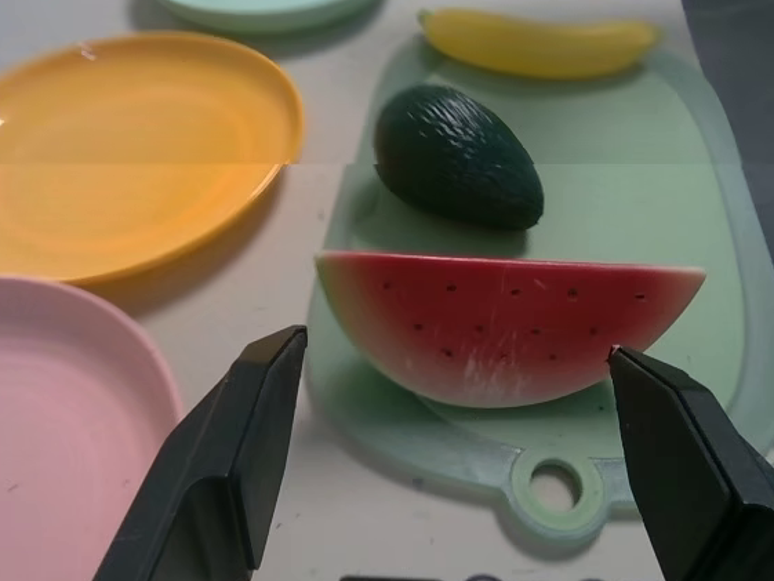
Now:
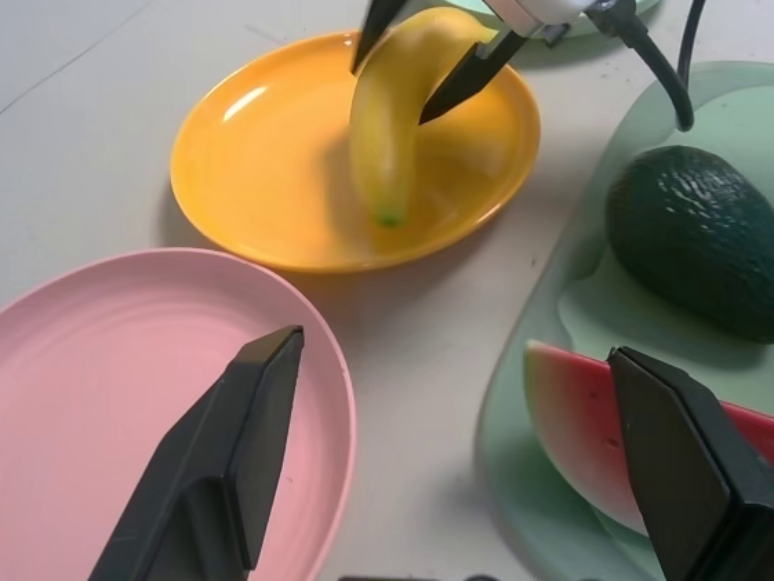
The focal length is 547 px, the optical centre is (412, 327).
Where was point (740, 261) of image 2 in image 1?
[486, 164]
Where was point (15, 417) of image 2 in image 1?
out of view
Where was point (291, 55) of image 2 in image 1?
[22, 73]
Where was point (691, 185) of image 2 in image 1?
[434, 111]
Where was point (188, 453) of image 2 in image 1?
on the gripper
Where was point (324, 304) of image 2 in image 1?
[122, 304]
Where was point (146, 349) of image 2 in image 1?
out of view
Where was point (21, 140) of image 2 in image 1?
out of view
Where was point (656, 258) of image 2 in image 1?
[422, 180]
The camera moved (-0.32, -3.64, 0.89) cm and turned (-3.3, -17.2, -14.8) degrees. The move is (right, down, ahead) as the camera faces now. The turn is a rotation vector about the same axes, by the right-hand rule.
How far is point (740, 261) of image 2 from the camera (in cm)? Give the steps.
Same point in image 1: (486, 164)
Lens distortion: small
Without the rotation = (486, 164) rotated by (3.3, 17.2, 14.8) degrees = (718, 160)
Parallax in y = 160 − 261 = -101 px
Pixels from centre = 160 − 327 = -167 px
Depth = (focal length × move down − pixels from centre × move ahead) / parallax = (547 × (-3.64) − (-167) × 0.89) / (-101) = (-1991.08 − (-148.63)) / (-101) = -1842.45 / (-101) = 18.2 cm
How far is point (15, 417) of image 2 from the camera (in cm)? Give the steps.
Same point in image 1: out of view, so can't triangulate
Depth by eye ≈ 23.6 cm
